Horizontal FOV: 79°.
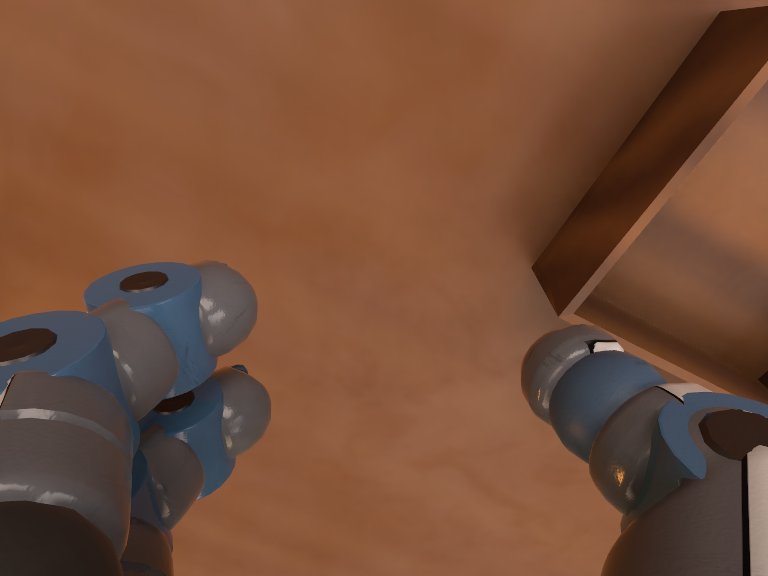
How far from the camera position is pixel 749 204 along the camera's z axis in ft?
0.490

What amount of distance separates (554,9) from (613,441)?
118mm

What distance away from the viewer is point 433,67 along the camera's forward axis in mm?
140

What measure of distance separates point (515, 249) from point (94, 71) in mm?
150

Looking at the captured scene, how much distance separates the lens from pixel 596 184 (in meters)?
0.151

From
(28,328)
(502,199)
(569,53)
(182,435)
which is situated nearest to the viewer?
(28,328)

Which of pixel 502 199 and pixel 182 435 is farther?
pixel 502 199

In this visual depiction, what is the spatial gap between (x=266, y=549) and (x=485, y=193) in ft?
0.735

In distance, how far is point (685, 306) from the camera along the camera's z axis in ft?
0.549

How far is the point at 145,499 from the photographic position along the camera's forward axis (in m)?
0.085

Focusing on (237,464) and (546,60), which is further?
(237,464)

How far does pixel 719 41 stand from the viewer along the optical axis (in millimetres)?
124

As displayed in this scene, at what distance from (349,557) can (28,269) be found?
20.9 cm

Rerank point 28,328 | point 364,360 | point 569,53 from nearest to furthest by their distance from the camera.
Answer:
point 28,328 < point 569,53 < point 364,360

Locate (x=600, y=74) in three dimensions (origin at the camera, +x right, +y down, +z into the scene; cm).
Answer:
(6.5, -6.4, 13.9)

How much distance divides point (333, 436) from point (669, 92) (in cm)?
18.2

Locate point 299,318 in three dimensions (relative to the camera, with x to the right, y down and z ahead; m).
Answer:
(-0.034, 0.012, 0.184)

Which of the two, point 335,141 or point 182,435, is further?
point 335,141

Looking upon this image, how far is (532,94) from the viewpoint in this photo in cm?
14.2

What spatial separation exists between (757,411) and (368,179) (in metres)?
0.119

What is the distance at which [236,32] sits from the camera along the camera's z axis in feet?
0.454

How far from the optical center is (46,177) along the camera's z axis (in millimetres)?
162

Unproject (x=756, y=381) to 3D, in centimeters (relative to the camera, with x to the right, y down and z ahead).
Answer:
(14.2, 3.6, 17.7)
